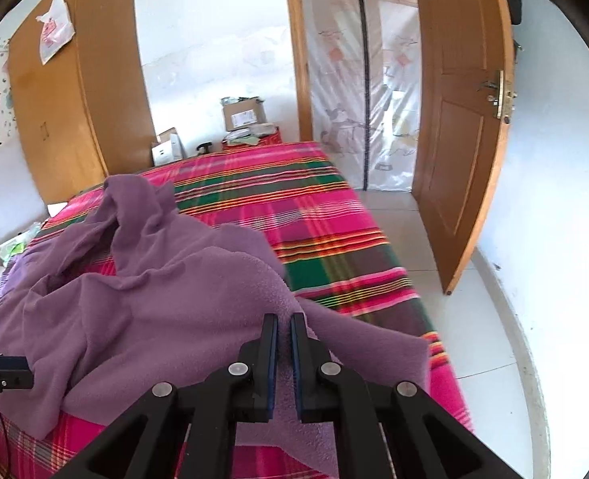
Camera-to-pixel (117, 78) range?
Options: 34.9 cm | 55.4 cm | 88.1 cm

88.1 cm

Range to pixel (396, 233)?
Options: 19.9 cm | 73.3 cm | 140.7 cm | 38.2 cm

140.7 cm

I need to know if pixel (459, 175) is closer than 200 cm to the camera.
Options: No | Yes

Yes

